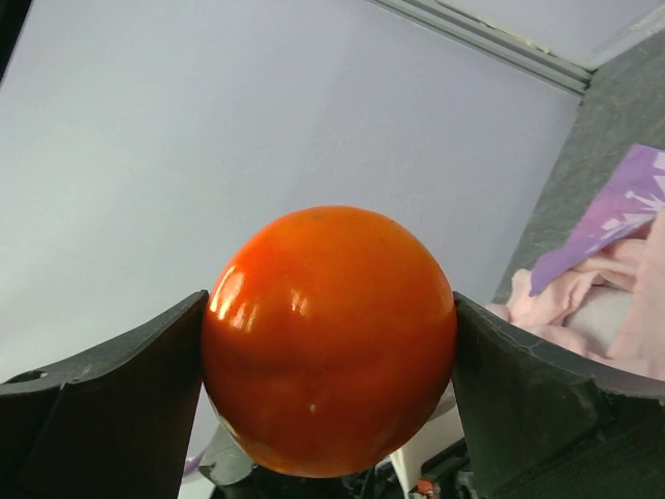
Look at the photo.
Prompt: Range to the glossy orange at (330, 355)?
Response: 0.101 meters

Prompt: Range to pixel (285, 453)?
Response: 0.105 meters

Prompt: Range to pixel (235, 351)?
Response: 0.105 meters

Prompt: Range to pixel (368, 142)?
Response: 0.716 meters

Prompt: Range to pixel (46, 186)?
Response: 0.724 meters

